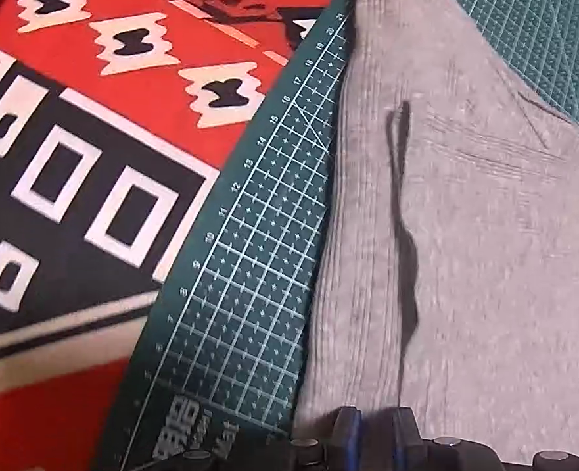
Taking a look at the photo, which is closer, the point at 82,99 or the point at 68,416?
the point at 68,416

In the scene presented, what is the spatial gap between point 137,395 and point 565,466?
0.131 meters

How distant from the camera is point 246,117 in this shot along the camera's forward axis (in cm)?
18.3

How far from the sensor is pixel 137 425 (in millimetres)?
151

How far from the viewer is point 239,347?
0.165m

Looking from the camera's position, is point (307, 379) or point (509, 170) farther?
point (509, 170)

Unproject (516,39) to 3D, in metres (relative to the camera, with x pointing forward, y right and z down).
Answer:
(0.231, 0.116, -0.111)

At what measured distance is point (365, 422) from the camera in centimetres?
15.6

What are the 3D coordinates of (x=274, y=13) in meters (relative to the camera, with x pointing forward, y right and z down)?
(0.194, -0.010, -0.095)

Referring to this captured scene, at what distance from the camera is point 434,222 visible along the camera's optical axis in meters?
0.167

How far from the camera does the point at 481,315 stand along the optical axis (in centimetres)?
16.9

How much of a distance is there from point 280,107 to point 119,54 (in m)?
0.068

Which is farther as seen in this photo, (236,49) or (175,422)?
(236,49)

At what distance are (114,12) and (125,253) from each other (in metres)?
0.098

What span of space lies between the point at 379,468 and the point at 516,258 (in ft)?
0.321

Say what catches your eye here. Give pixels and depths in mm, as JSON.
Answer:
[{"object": "red patterned cloth", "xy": [54, 217], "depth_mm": 158}, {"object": "green cutting mat", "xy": [251, 243], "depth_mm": 173}]

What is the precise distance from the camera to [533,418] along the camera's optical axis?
0.168m

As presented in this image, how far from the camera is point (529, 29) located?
0.235 m
